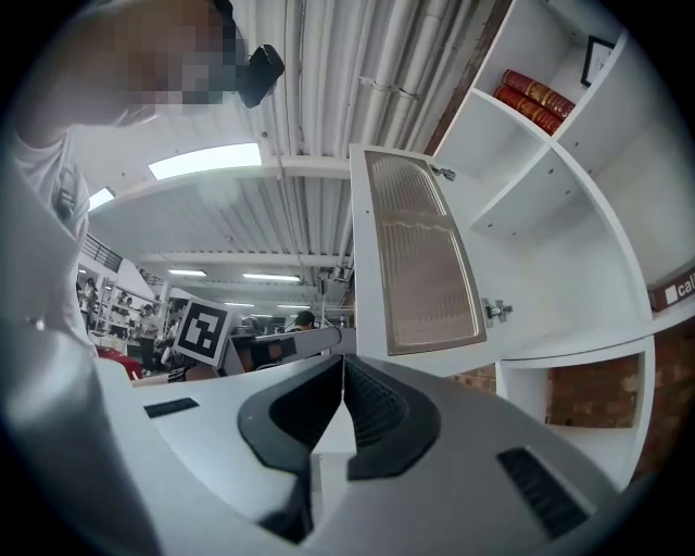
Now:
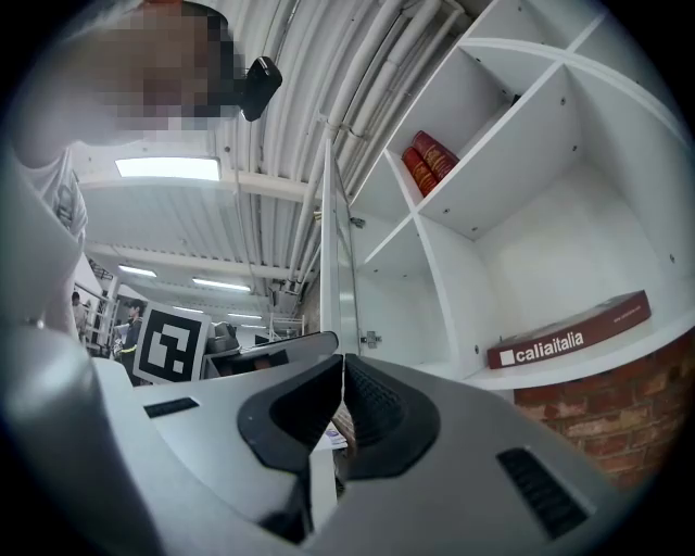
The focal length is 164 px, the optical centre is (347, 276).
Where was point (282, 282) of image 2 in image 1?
[331, 270]
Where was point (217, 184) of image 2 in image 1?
[259, 171]
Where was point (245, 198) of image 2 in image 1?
[290, 183]
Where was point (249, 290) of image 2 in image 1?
[298, 280]
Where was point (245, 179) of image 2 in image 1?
[288, 163]
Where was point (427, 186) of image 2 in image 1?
[543, 120]
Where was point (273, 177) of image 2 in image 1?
[316, 157]
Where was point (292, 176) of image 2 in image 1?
[337, 153]
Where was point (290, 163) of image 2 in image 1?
[333, 140]
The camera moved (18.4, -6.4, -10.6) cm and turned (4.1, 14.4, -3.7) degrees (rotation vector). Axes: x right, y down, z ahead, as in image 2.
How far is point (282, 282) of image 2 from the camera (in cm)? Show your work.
Match in image 1: (331, 270)
Lens distortion: small
With the camera's turn undone = (331, 270) rotated by (-4.1, -14.4, 3.7) degrees = (287, 279)
Parallax in x = 287 - 282 = 5 px, too small to triangulate
Estimated depth: about 329.8 cm
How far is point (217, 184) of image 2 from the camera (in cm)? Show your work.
Match in image 1: (259, 171)
Lens distortion: too large to triangulate
Estimated depth: about 117.6 cm
